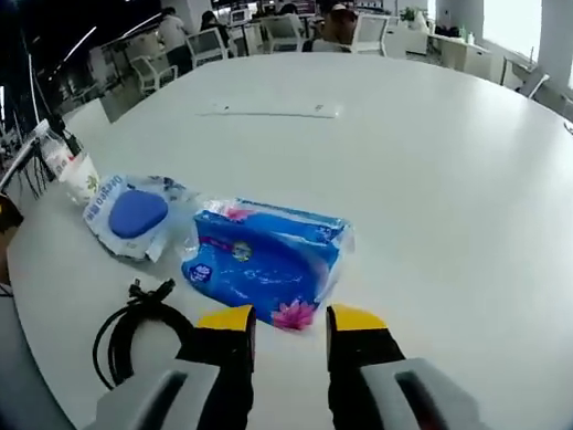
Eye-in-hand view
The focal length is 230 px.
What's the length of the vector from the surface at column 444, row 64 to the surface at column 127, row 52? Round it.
That's roughly 620 cm.
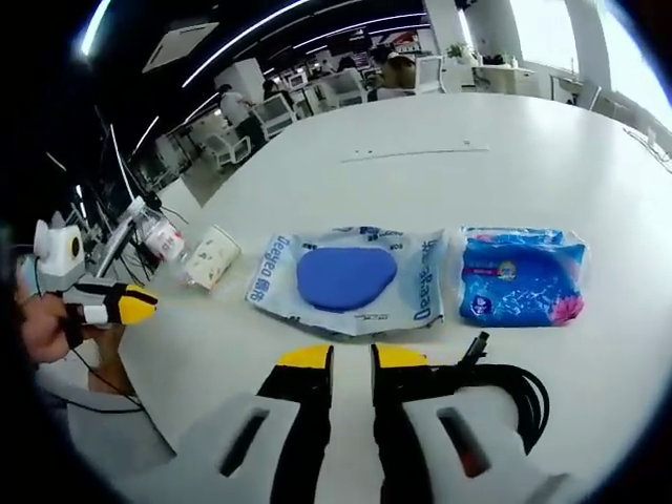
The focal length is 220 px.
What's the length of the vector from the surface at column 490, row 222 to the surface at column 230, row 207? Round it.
That's roughly 51 cm.
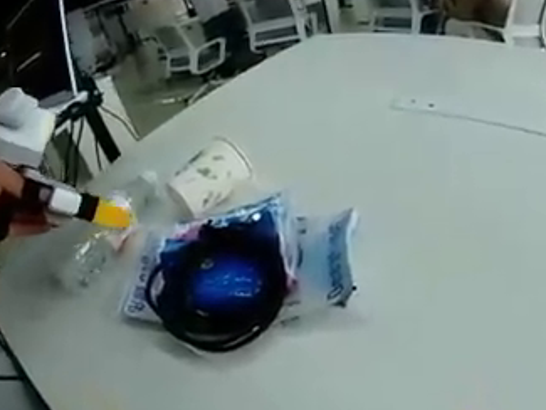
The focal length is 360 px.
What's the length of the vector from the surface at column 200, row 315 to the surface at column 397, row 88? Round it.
That's roughly 51 cm.
